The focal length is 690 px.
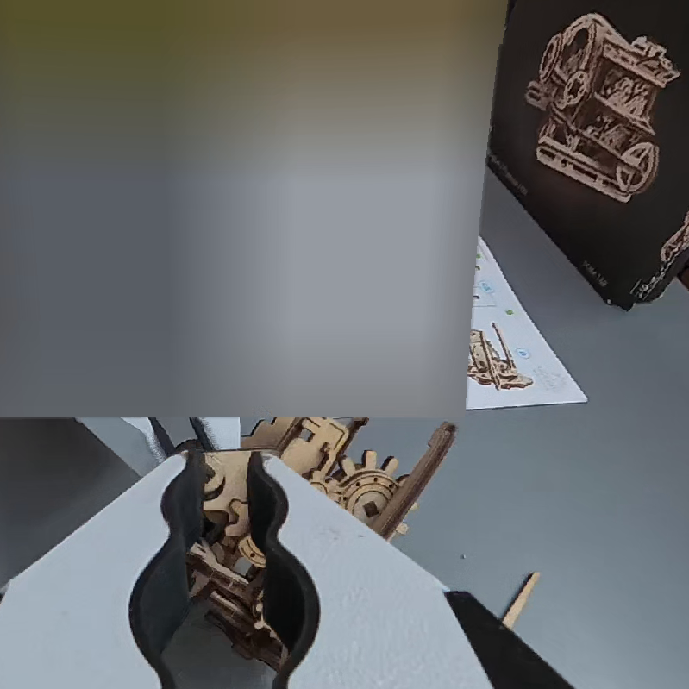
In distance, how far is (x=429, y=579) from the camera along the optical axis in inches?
3.77

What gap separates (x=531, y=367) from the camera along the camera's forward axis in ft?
1.270

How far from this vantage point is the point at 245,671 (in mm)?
213

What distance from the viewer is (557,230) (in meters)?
0.492
